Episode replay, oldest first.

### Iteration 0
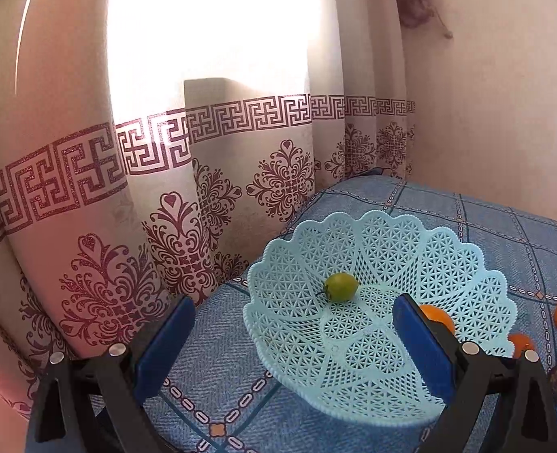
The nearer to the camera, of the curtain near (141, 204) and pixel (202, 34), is the curtain near (141, 204).
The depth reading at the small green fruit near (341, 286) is 21.7cm.

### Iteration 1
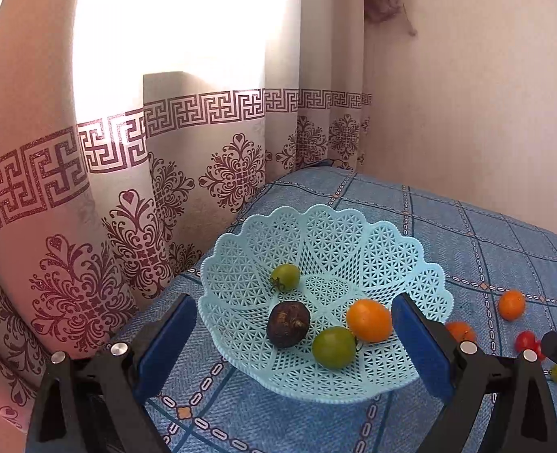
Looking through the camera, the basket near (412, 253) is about 23.4cm away.
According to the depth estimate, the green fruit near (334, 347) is 16.8cm from the camera.
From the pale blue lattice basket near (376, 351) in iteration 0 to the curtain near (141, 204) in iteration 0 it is 24.1cm.

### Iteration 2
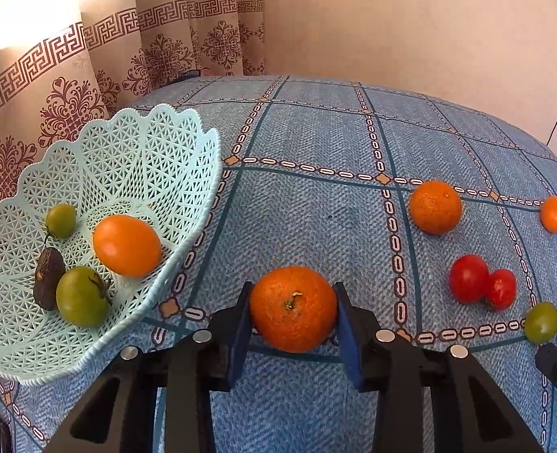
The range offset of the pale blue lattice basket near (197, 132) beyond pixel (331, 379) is 5.0cm.
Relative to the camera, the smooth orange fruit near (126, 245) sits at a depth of 11.4cm.
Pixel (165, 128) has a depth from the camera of 17.2cm.
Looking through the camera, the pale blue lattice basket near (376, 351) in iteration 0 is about 17.0cm away.
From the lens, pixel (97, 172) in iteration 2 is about 18.2cm away.
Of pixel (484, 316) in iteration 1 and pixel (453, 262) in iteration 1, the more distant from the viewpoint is pixel (453, 262) in iteration 1.
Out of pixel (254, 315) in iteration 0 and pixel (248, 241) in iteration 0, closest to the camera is pixel (254, 315) in iteration 0.
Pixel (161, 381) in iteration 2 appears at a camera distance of 6.5cm.
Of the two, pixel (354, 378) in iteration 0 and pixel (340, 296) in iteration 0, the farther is pixel (340, 296) in iteration 0.
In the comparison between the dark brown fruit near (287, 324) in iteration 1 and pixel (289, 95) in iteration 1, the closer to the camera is the dark brown fruit near (287, 324) in iteration 1.
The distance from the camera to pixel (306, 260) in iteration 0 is 24.4cm.
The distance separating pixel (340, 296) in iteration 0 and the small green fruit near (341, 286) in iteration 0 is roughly 0.9cm.
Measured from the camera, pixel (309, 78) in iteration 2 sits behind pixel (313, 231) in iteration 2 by 22.2cm.
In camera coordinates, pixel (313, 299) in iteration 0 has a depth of 22.5cm.
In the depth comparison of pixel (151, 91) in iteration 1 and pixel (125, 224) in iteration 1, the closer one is pixel (125, 224) in iteration 1.
